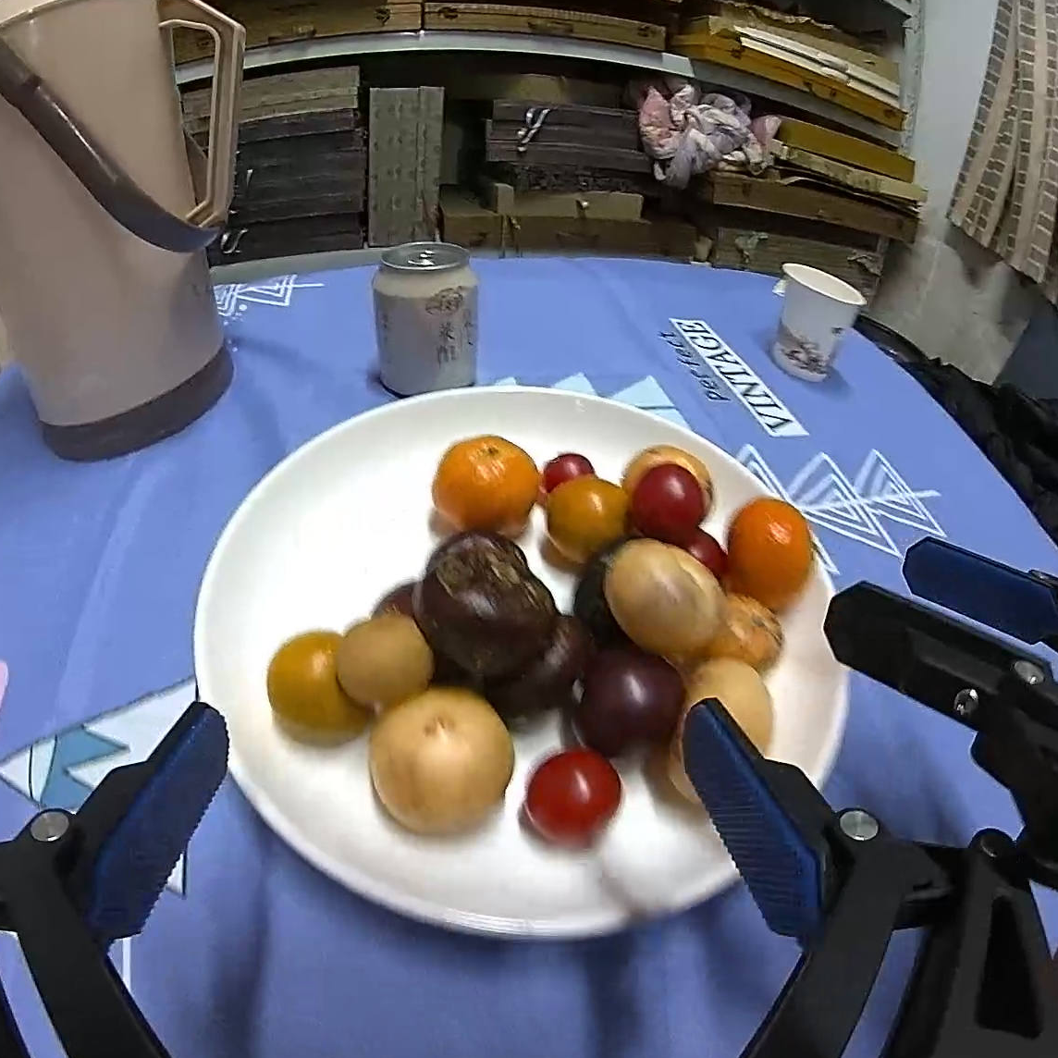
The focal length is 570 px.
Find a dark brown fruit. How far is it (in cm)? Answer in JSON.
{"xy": [483, 606], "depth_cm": 17.0}
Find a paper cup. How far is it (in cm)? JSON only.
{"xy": [816, 319], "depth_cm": 35.6}
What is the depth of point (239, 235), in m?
1.104
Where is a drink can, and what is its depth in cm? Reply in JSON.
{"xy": [424, 319], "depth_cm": 31.2}
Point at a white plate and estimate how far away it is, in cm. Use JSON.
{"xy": [289, 509], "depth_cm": 24.7}
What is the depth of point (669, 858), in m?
0.151
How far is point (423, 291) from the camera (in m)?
0.301
